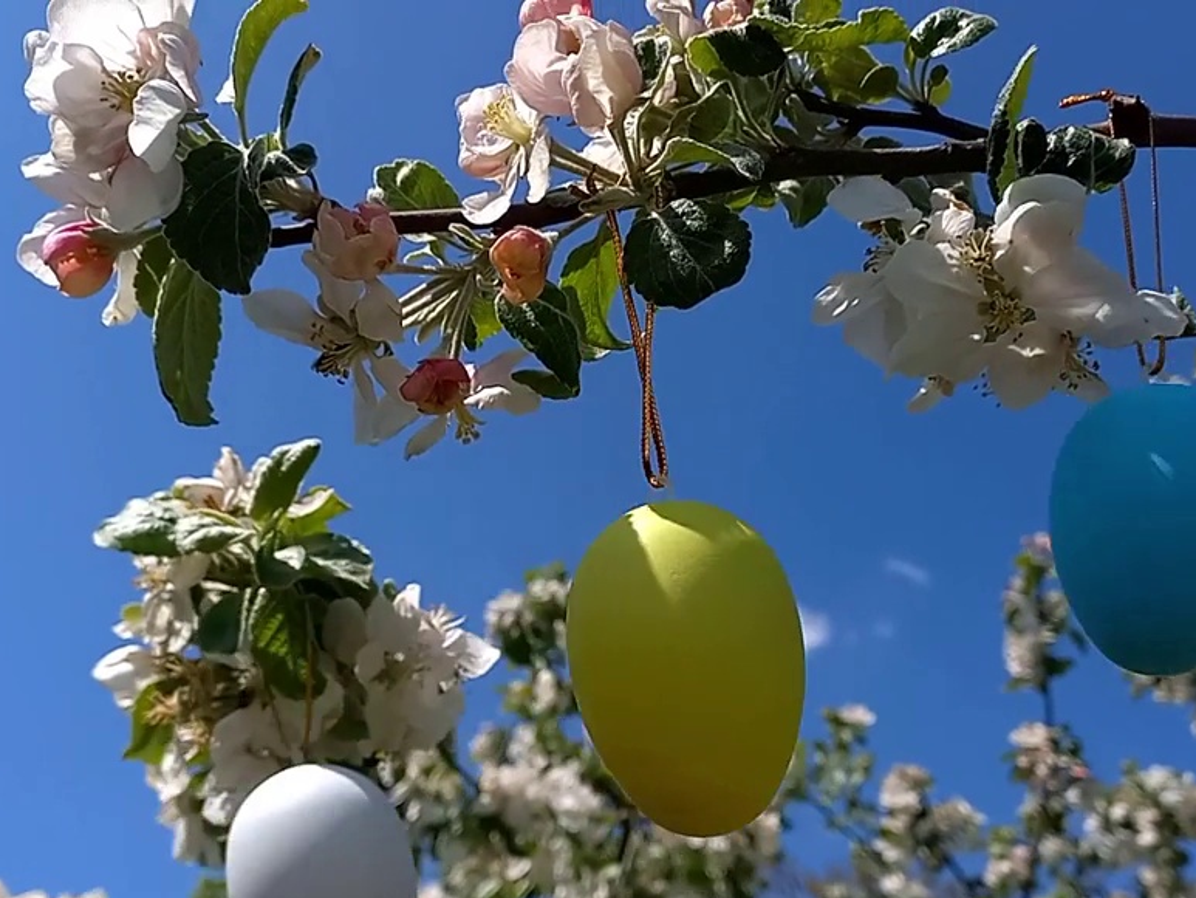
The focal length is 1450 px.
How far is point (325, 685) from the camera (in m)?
0.386
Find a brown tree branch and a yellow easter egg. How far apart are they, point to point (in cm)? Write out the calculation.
Brown tree branch: pixel (977, 160), depth ≈ 28.7 cm
Yellow easter egg: pixel (687, 663), depth ≈ 25.1 cm
Difference in the image plane ≈ 11.3 cm
Depth difference = 28.7 − 25.1 = 3.6 cm
Distance = √(difference in the image plane² + depth difference²) = √(11.3² + 3.6²) = 11.9 cm
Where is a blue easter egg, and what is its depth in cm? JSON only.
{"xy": [1161, 527], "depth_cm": 26.5}
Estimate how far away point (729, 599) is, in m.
0.256
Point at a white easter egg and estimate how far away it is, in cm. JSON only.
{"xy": [325, 894], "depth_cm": 28.6}
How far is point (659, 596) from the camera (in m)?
0.254
